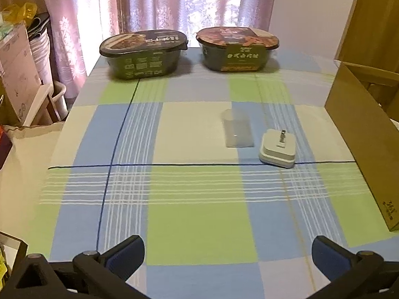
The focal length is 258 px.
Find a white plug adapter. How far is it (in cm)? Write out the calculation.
Pixel: (277, 153)
Edges: (275, 165), (282, 129)
Size in pixels = sqrt((282 - 275)**2 + (165 - 129)**2) = 37 px
Real size ~ 6.3 cm
Depth = focal length * real size / size in pixels = 258 * 6.3 / 37 = 43.9 cm
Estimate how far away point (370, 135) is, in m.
0.417
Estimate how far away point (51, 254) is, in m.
0.290
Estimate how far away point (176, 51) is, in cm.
54.3
